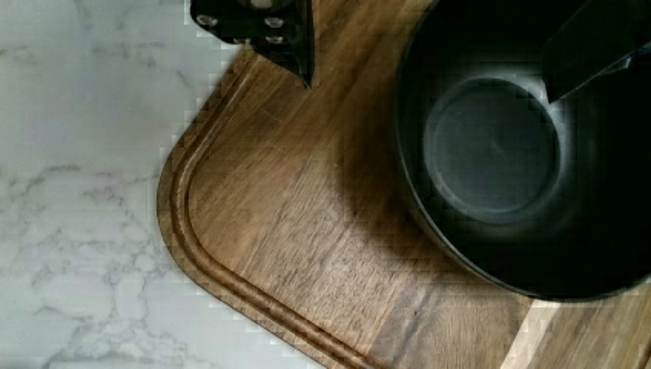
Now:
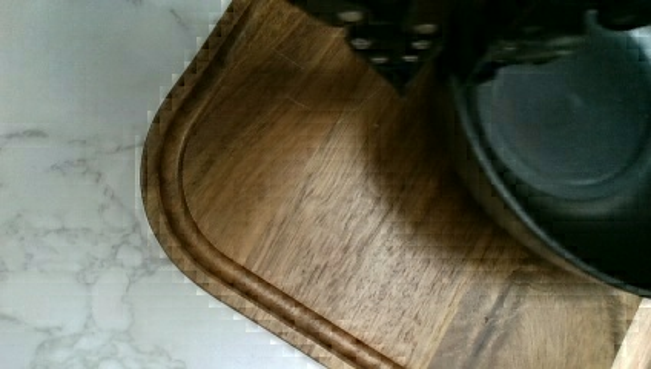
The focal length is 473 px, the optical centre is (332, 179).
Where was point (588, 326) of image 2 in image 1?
[492, 320]
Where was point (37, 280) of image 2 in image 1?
[73, 281]
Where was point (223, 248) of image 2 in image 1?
[218, 258]
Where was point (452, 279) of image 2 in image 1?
[390, 282]
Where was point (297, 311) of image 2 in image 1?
[273, 306]
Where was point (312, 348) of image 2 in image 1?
[284, 333]
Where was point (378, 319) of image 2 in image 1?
[334, 312]
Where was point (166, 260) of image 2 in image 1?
[174, 266]
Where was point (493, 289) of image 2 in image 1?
[421, 290]
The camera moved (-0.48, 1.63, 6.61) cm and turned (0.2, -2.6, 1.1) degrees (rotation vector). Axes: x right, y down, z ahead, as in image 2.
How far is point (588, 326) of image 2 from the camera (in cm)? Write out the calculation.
Same point in image 1: (492, 320)
Lens distortion: small
With the camera's turn undone = (492, 320) rotated by (-0.2, 2.6, -1.1) degrees = (519, 321)
Shift in x = 519 - 588 = -69 px
Pixels from centre = 519 - 332 = 187 px
Depth = (focal length × move right - pixels from centre × move ahead) / shift = (473 × (-0.48) - 187 × 6.61) / (-69) = (-227.04 - 1236.07) / (-69) = -1463.11 / (-69) = 21.2 cm
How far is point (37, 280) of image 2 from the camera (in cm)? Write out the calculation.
Same point in image 1: (73, 281)
Lens distortion: small
With the camera's turn undone = (73, 281) rotated by (-0.2, 2.6, -1.1) degrees = (102, 285)
Shift in x = 102 - 37 = 65 px
Pixels from centre = 102 - 332 = -230 px
Depth = (focal length × move right - pixels from centre × move ahead) / shift = (473 × (-0.48) - (-230) × 6.61) / 65 = (-227.04 - (-1520.3)) / 65 = 1293.26 / 65 = 19.9 cm
